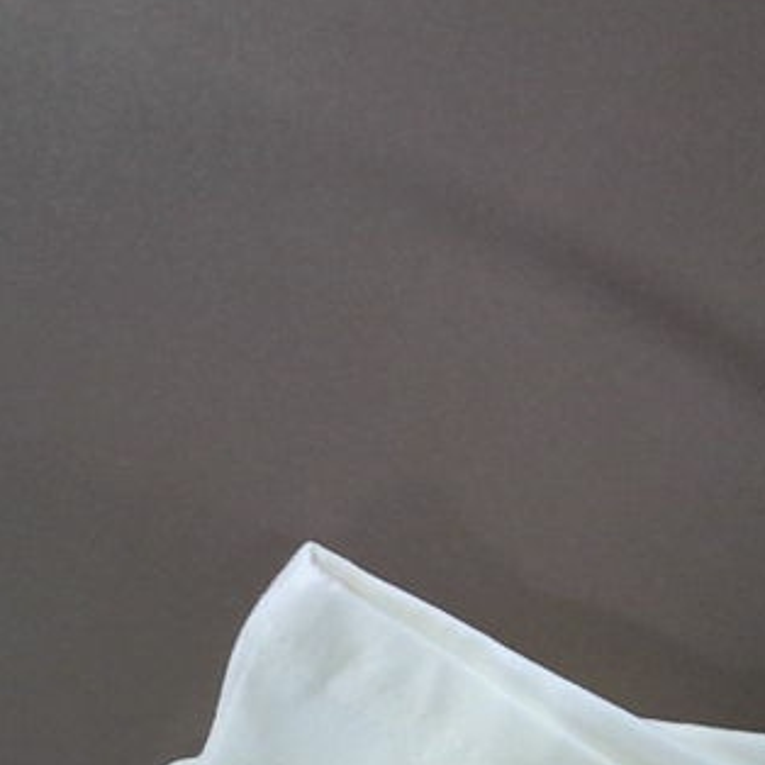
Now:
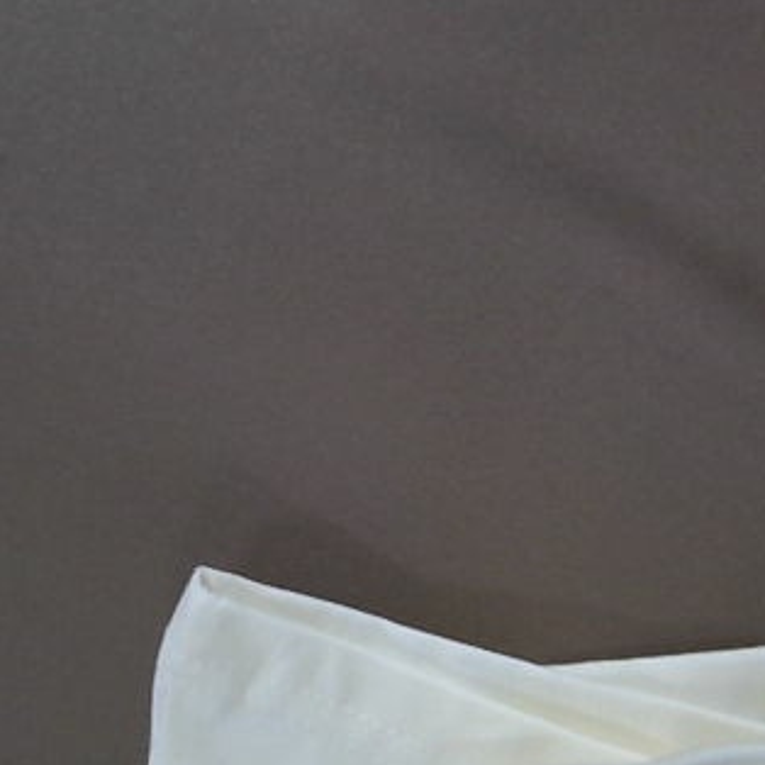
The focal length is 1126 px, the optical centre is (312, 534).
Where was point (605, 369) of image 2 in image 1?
[479, 304]
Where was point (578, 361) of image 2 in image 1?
[451, 299]
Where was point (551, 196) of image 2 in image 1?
[407, 130]
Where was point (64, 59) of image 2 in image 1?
out of view
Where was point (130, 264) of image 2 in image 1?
out of view
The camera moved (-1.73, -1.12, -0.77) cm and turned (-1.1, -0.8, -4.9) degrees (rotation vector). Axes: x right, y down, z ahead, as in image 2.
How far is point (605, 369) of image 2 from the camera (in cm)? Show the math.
Match in image 1: (479, 304)
Lens distortion: small
Corrected for the turn = (479, 304) rotated by (1.1, 0.8, 4.9) degrees = (516, 297)
Shift in x = 516 - 605 = -89 px
Pixels from centre = 516 - 312 = 204 px
Depth = (focal length * move right - pixels from centre * move ahead) / shift = (1126 * (-1.73) - 204 * (-0.77)) / (-89) = (-1947.98 - (-157.08)) / (-89) = -1790.9 / (-89) = 20.1 cm
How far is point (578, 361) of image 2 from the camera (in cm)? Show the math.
Match in image 1: (451, 299)
Lens distortion: small
Corrected for the turn = (451, 299) rotated by (1.1, 0.8, 4.9) degrees = (488, 289)
Shift in x = 488 - 578 = -90 px
Pixels from centre = 488 - 312 = 176 px
Depth = (focal length * move right - pixels from centre * move ahead) / shift = (1126 * (-1.73) - 176 * (-0.77)) / (-90) = (-1947.98 - (-135.52)) / (-90) = -1812.46 / (-90) = 20.1 cm
